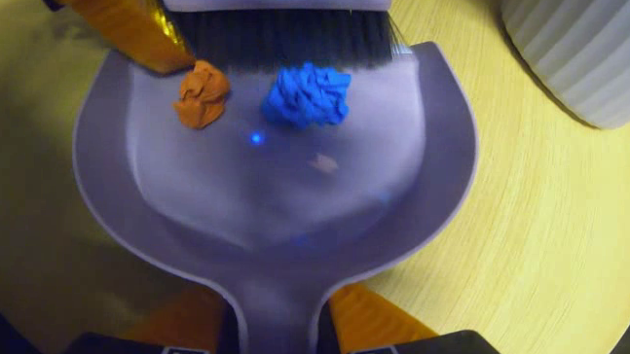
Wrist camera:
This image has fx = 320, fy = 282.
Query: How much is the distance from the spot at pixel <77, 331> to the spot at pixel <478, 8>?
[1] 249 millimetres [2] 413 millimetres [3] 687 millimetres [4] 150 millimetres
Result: [2] 413 millimetres
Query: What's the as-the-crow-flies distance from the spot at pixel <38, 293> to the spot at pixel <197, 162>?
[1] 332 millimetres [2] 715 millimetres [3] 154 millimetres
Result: [3] 154 millimetres
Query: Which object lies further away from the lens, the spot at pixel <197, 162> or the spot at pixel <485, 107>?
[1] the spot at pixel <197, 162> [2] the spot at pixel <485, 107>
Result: [2] the spot at pixel <485, 107>
